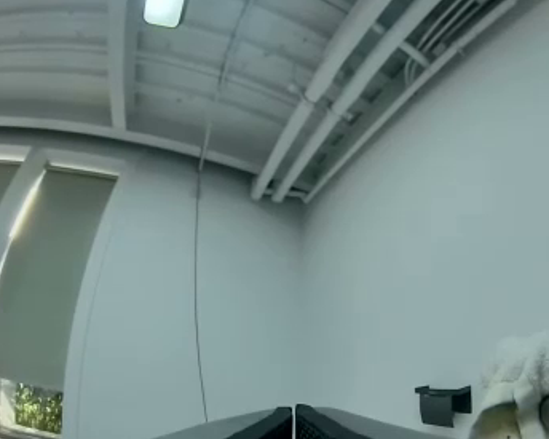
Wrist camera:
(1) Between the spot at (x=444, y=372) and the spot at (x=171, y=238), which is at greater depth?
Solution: spot at (x=171, y=238)
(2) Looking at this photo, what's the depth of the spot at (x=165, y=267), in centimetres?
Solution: 150
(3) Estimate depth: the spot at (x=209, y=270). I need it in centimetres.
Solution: 160
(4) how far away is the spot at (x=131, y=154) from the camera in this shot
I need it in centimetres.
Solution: 181
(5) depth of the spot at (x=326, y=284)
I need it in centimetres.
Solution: 150
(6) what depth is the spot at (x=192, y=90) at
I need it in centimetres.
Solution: 166
